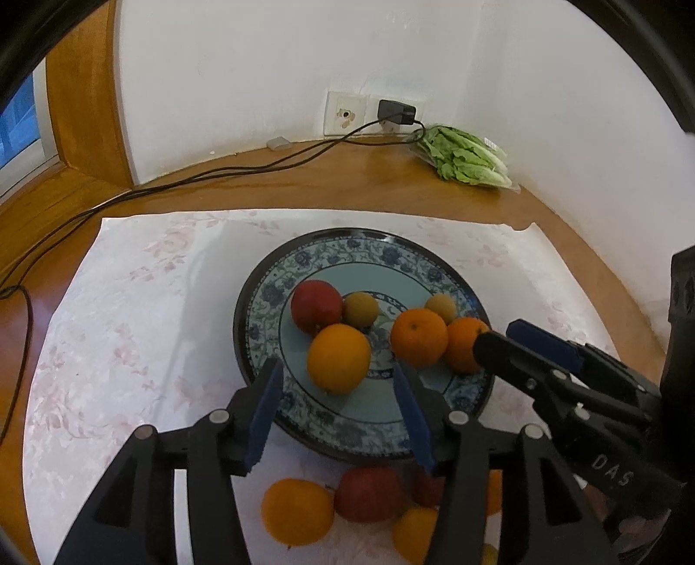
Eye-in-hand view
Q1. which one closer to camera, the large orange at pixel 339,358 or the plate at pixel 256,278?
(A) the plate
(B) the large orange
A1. (B)

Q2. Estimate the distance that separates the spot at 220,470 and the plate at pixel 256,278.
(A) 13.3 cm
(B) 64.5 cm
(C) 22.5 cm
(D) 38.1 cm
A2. (A)

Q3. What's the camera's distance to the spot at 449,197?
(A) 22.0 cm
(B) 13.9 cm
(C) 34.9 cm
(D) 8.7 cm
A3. (C)

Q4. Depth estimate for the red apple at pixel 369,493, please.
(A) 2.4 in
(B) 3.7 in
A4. (B)

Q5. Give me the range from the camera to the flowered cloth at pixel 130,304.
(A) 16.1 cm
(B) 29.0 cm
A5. (A)

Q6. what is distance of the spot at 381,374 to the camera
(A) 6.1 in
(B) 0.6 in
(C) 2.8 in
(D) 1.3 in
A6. (A)

